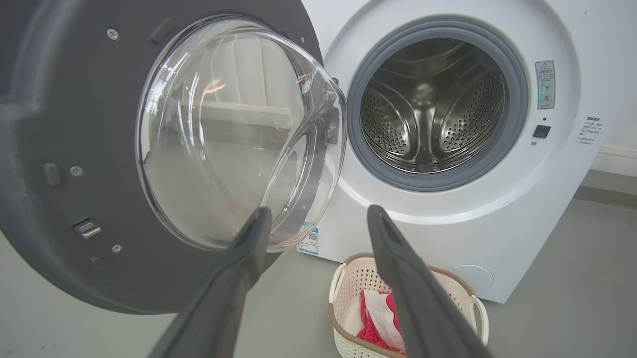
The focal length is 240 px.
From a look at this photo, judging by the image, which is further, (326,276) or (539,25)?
(326,276)

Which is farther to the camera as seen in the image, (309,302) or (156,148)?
(309,302)

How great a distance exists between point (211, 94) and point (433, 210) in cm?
51.0

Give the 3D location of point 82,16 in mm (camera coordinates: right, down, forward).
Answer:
(-149, -100, 144)

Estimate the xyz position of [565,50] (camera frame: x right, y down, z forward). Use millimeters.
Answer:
(375, -189, 347)

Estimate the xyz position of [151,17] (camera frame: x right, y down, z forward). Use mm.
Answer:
(-126, -119, 178)

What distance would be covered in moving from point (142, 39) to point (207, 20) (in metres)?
0.065

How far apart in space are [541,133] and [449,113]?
1.023 feet

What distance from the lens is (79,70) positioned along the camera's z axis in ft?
0.493

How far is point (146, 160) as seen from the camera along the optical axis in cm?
20.0

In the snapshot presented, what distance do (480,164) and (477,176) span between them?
0.089 ft

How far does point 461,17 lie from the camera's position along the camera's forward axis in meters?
0.376

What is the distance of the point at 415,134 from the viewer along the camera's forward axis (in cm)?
81.2

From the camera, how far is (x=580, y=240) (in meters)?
0.792

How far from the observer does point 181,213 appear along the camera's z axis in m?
0.241

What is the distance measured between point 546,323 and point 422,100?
662 mm

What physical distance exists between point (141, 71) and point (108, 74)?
2.3 cm

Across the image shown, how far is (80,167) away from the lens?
6.37 inches

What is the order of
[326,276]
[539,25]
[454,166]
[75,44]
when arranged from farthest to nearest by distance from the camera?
[326,276]
[454,166]
[539,25]
[75,44]

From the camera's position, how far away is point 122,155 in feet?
0.602

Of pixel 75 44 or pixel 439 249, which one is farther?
pixel 439 249

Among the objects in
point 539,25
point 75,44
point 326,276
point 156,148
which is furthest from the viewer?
point 326,276

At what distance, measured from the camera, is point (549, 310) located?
580mm
